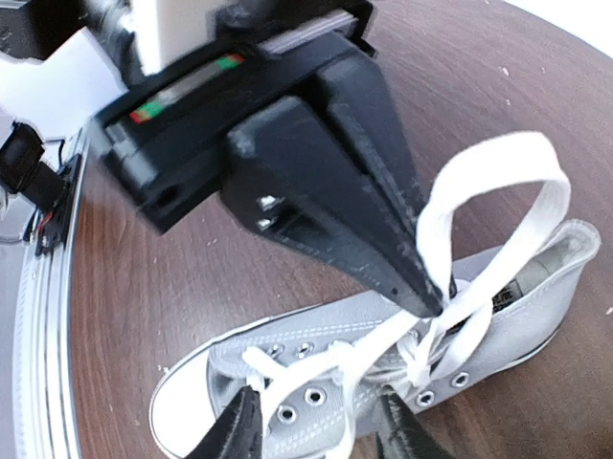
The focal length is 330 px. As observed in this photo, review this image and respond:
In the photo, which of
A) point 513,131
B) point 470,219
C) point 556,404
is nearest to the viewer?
point 556,404

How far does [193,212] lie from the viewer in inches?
11.22

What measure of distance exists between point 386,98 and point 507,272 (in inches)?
2.50

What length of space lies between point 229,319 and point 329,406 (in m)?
0.11

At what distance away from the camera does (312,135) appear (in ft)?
0.24

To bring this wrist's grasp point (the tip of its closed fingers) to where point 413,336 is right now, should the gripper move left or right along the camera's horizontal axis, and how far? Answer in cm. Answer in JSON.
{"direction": "right", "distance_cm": 3.6}

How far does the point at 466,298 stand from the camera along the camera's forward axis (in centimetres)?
9.9

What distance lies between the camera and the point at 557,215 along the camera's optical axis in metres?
0.07

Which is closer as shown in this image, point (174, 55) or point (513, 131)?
point (174, 55)

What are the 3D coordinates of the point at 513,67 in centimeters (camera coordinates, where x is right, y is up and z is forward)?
(21.6, 17.1, 27.1)

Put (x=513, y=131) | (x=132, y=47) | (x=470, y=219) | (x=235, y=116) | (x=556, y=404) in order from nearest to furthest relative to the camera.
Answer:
(x=235, y=116) < (x=132, y=47) < (x=556, y=404) < (x=470, y=219) < (x=513, y=131)

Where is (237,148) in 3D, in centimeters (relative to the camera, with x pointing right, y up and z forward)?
(-1.6, 1.7, 6.8)

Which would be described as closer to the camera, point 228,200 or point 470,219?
point 228,200

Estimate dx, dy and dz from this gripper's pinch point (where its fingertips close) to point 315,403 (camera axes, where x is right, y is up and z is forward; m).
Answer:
(0.000, -0.026, 0.042)

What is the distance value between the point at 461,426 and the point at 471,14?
0.47m

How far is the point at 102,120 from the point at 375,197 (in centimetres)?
7.1

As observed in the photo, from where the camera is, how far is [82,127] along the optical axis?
52.9 cm

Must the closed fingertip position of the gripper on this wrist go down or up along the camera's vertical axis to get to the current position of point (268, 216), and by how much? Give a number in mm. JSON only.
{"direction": "up", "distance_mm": 58}

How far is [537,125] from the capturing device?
0.23m

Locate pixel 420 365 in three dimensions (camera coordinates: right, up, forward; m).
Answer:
(0.038, -0.049, 0.103)

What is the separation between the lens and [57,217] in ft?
1.17

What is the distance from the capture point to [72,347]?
0.25 m

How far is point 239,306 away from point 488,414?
6.88 inches

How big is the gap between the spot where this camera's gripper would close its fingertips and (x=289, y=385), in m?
0.04

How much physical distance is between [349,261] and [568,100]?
0.30 meters

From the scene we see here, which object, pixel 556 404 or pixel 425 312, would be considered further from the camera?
pixel 556 404

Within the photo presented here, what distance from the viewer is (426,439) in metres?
0.06
